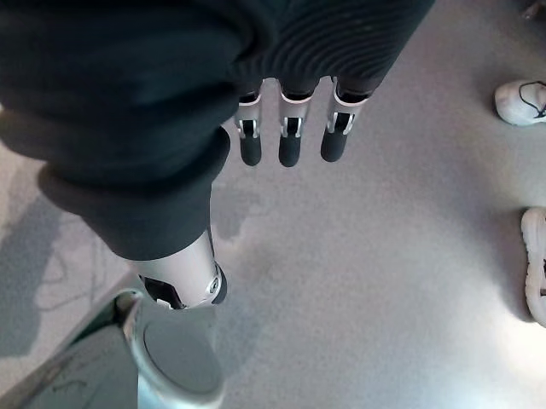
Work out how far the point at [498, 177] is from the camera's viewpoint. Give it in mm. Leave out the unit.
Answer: 611
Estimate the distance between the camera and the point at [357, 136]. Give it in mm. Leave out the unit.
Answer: 568
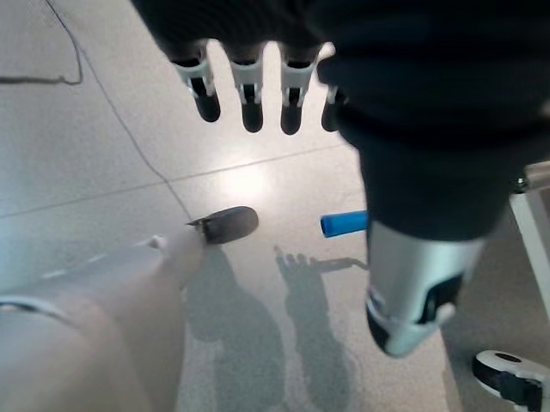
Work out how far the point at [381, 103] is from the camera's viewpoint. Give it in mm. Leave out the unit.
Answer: 65
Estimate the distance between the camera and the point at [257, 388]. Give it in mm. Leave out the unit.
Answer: 555
